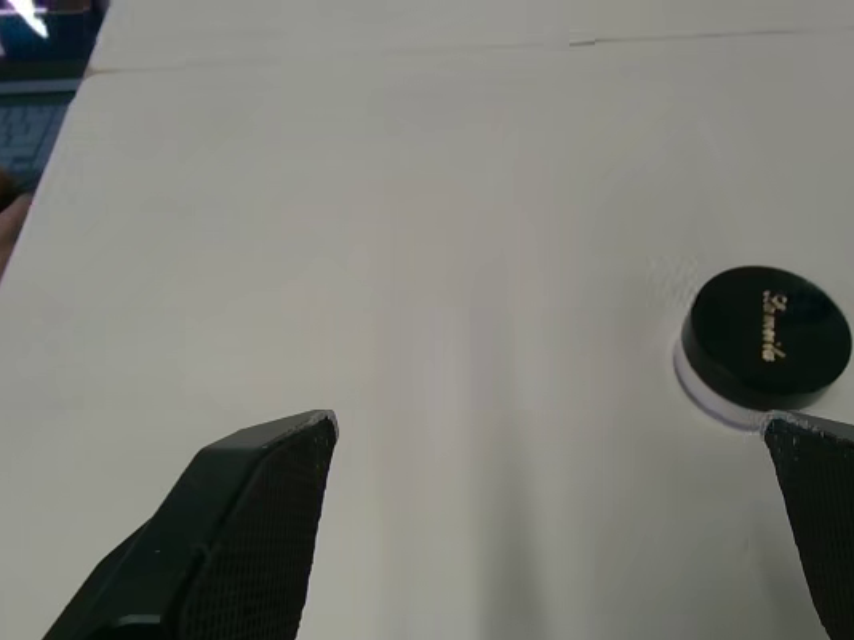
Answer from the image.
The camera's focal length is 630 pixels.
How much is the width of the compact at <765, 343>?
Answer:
The compact at <765, 343> has a width of 5.7 centimeters.
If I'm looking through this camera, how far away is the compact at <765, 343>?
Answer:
From the viewpoint of this photo, the compact at <765, 343> is 20.6 centimeters away.
